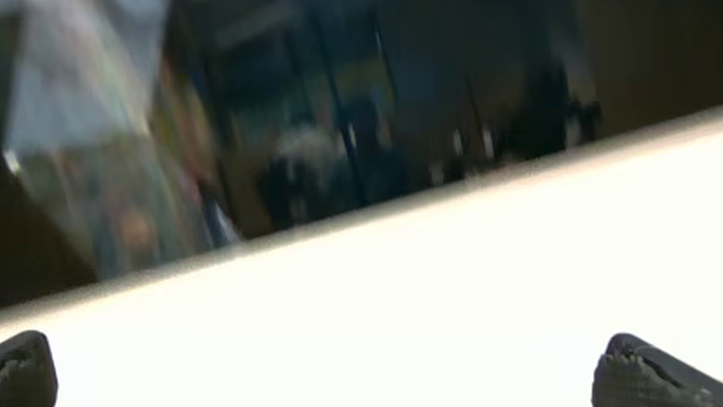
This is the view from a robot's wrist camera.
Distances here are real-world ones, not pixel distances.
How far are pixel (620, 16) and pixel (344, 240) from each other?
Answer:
554 mm.
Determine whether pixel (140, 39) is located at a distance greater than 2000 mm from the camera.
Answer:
No.
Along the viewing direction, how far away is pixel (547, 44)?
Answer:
875 mm.
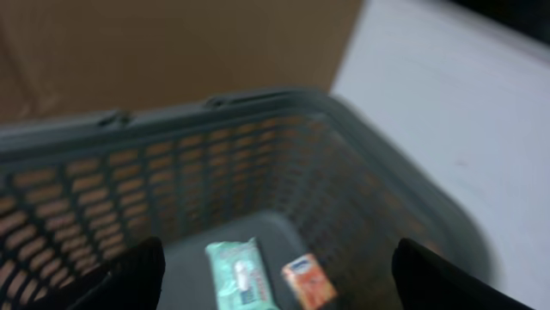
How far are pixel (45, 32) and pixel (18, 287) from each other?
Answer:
284 mm.
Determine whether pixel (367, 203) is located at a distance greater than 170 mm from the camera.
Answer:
Yes.
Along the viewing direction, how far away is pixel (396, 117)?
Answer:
615 mm.
